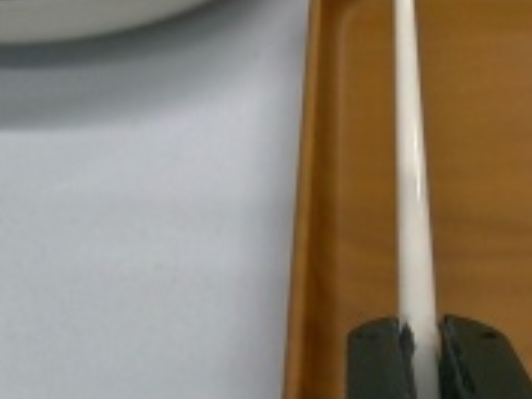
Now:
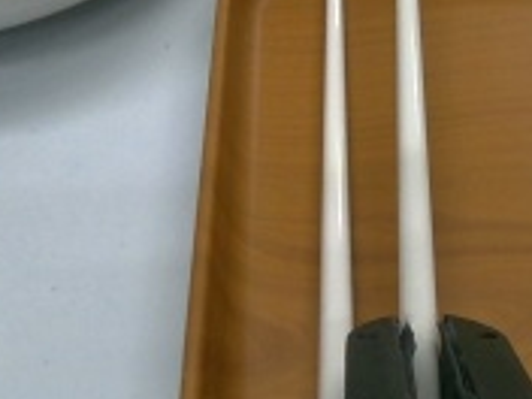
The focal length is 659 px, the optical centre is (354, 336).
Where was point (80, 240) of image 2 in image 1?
[183, 226]
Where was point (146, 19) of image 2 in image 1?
[238, 28]
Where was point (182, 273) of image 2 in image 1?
[276, 261]
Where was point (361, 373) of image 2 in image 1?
on the gripper
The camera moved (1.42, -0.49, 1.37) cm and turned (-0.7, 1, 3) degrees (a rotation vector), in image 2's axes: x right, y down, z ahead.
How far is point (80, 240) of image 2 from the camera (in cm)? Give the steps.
Same point in image 1: (183, 226)
Lens distortion: small
Without the rotation = (183, 226) rotated by (0.7, -1, -3) degrees = (165, 227)
Disparity in x = 165 − 80 = 85 px
Pixels from centre = 165 − 354 = -189 px
Depth = (focal length × move right − pixels from centre × move ahead) / disparity = (659 × 1.42 − (-189) × 1.37) / 85 = (935.78 − (-258.93)) / 85 = 1194.71 / 85 = 14.1 cm
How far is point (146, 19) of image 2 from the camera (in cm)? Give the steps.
Same point in image 1: (238, 28)
Lens distortion: small
Without the rotation = (238, 28) rotated by (0.7, -1, -3) degrees = (209, 24)
Disparity in x = 209 − 146 = 63 px
Pixels from centre = 209 − 354 = -145 px
Depth = (focal length × move right − pixels from centre × move ahead) / disparity = (659 × 1.42 − (-145) × 1.37) / 63 = (935.78 − (-198.65)) / 63 = 1134.43 / 63 = 18.0 cm
